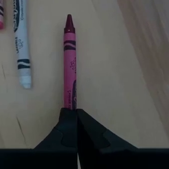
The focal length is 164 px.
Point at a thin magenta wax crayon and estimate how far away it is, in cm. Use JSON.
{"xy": [69, 62], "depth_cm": 10.8}
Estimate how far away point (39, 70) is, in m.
0.12
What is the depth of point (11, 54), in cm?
11.6
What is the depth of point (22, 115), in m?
0.11
